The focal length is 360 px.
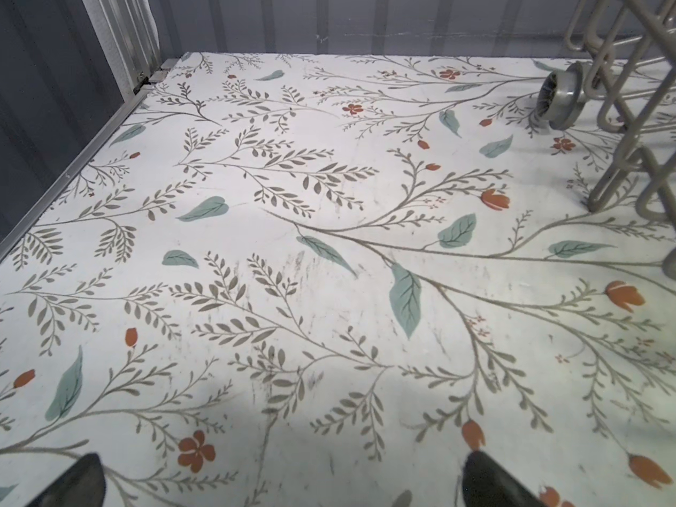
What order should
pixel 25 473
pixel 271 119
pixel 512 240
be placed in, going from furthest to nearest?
pixel 271 119 > pixel 512 240 > pixel 25 473

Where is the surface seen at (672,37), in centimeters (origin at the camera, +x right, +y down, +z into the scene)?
(12.1, -7.4, 15.6)

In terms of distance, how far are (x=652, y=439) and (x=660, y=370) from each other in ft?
0.098

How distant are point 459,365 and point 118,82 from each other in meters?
0.439

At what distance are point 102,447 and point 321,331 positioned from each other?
103 mm

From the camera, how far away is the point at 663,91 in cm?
15.4

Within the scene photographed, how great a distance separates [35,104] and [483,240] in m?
0.369

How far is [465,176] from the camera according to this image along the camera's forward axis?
0.241 m

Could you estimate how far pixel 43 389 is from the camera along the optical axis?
143mm

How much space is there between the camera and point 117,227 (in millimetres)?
207

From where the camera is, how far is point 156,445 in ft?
0.436

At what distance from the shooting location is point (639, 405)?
0.513 feet

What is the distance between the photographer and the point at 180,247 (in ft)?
0.649

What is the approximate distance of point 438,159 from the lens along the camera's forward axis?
25.2cm

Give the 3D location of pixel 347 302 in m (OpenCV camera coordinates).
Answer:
(0.003, 0.023, 0.179)

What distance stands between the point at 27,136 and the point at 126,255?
194mm

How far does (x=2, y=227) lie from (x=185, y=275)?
0.212 metres

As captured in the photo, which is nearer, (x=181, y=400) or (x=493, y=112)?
(x=181, y=400)

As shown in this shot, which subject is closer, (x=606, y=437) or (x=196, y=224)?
(x=606, y=437)

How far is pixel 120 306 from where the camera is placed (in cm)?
17.2

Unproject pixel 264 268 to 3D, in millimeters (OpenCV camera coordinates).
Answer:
(-41, 8, 190)

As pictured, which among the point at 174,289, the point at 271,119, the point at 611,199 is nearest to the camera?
the point at 174,289

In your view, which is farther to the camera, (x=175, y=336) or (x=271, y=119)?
(x=271, y=119)
